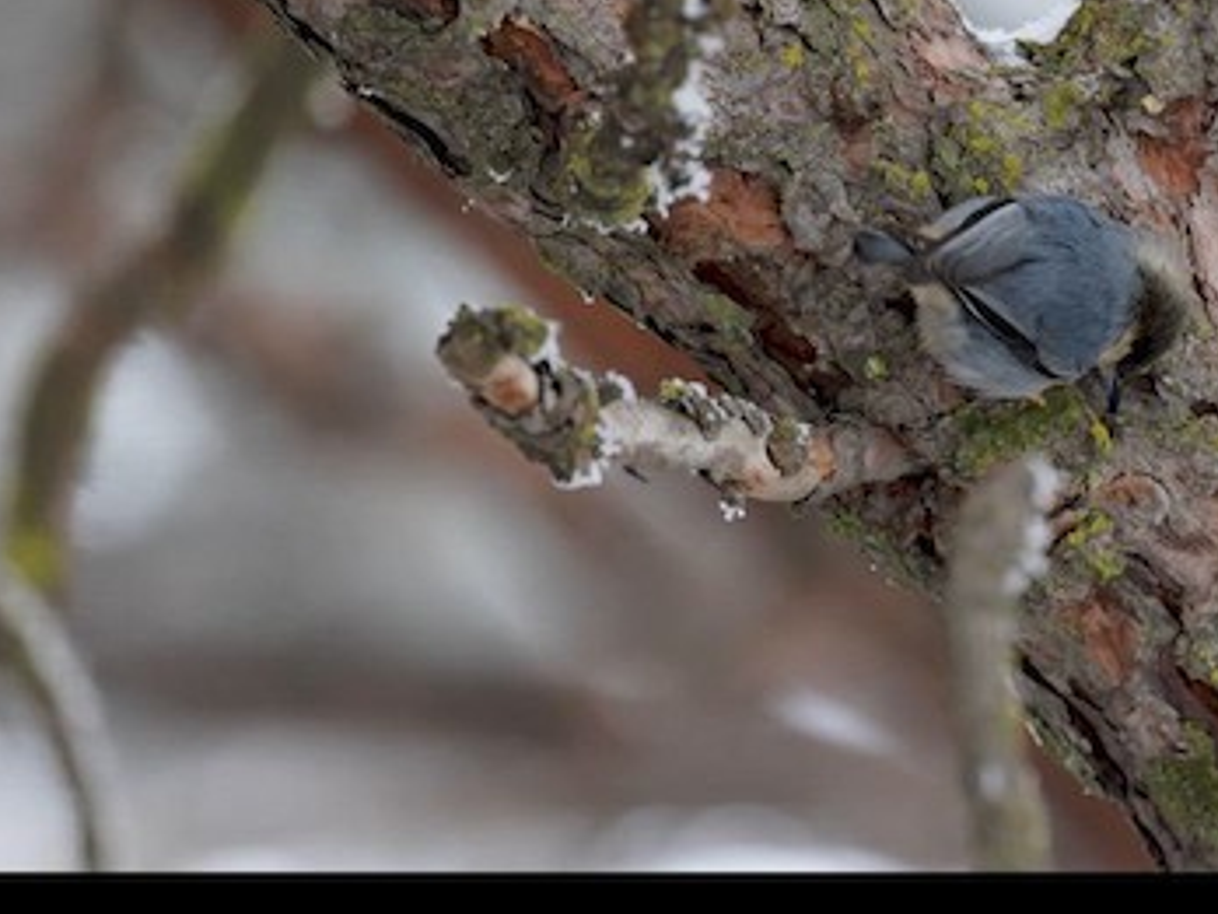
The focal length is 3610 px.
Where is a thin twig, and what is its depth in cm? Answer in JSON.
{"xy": [988, 660], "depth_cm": 80.7}
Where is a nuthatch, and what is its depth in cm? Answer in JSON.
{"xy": [1034, 295], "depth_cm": 102.8}
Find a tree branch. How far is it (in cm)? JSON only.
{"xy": [855, 103], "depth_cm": 106.5}
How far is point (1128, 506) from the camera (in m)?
1.079
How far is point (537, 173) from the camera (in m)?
1.037
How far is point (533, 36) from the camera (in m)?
1.025
